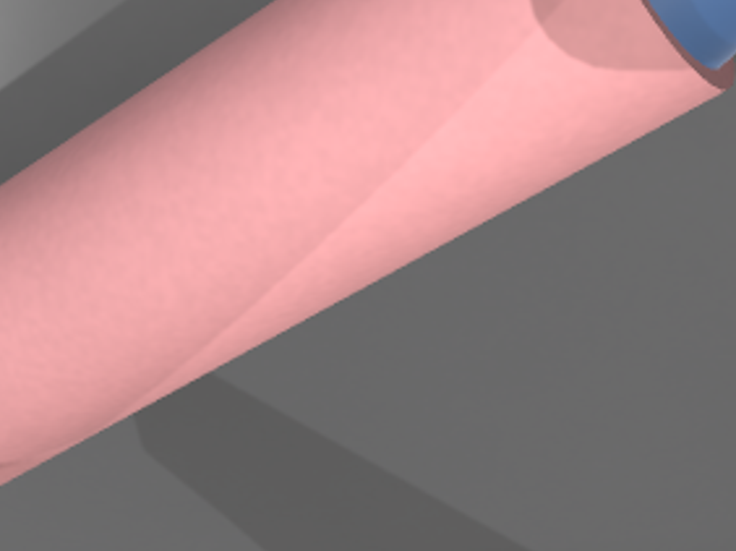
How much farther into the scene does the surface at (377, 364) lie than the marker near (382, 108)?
About 3.9 cm.
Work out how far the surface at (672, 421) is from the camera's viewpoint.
About 12.3 cm.
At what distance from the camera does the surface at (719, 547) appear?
About 13.7 cm.
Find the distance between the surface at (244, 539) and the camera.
About 13.7 cm.
